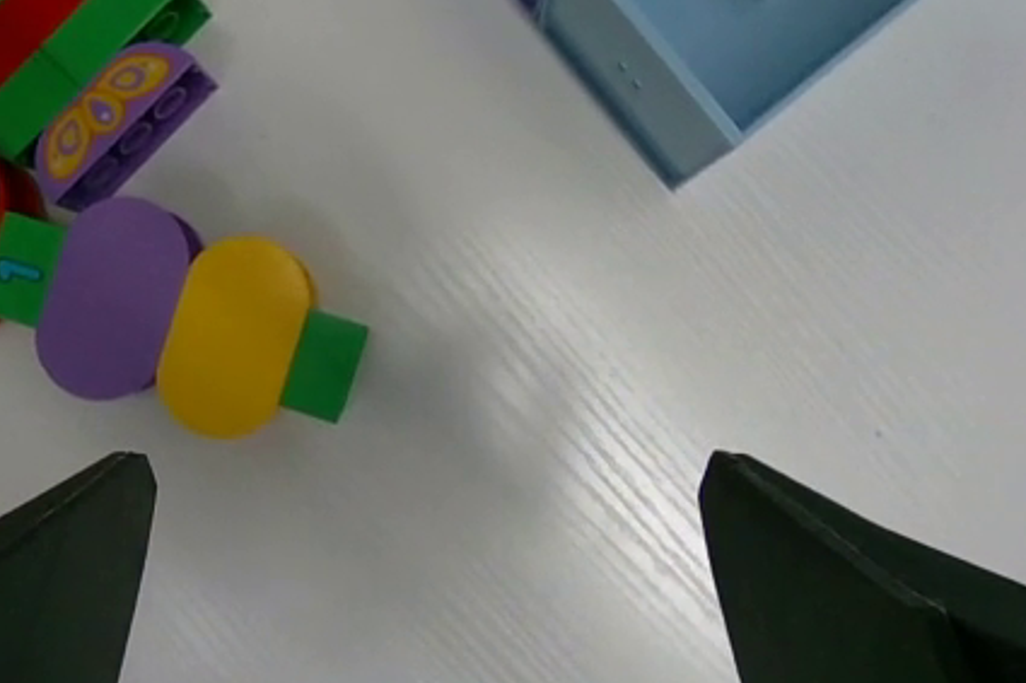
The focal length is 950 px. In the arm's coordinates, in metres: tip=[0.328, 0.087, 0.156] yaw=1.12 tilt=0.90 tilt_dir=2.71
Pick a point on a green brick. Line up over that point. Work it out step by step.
Green brick: pixel (20, 273)
Going straight down, the gripper lands at: (440, 426)
Error right in the picture ≈ -0.127 m
Error up in the picture ≈ 0.049 m
Picture right, in the arm's axes = (cos(yaw), sin(yaw)) = (cos(1.12), sin(1.12)) = (0.436, 0.900)
Picture up, in the arm's axes = (-sin(yaw), cos(yaw)) = (-0.900, 0.436)
Move = error right * picture right + error up * picture up = -0.127 * (0.436, 0.900) + 0.049 * (-0.900, 0.436) = (-0.099, -0.093) m
Target = tip + move = (0.328, 0.087) + (-0.099, -0.093) = (0.229, -0.006) m
Length of the move = sqrt((-0.099)^2 + (-0.093)^2) = 0.136 m
Already lined up (within 0.02 m)? 0.136 >= 0.02, so no
